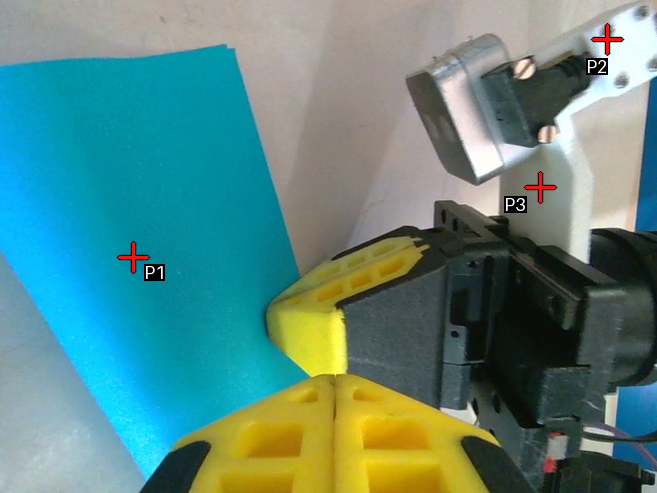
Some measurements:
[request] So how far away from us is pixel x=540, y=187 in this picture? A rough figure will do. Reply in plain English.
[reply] The scene depth at pixel x=540, y=187 is 138 millimetres.
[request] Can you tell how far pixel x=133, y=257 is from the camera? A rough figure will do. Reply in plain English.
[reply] The range from the camera to pixel x=133, y=257 is 110 millimetres.
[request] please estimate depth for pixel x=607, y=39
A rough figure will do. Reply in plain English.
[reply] In this image, the depth of pixel x=607, y=39 is roughly 112 millimetres.
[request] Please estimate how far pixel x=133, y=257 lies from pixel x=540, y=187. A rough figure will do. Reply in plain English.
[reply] As the crow flies, pixel x=133, y=257 to pixel x=540, y=187 is 131 millimetres.
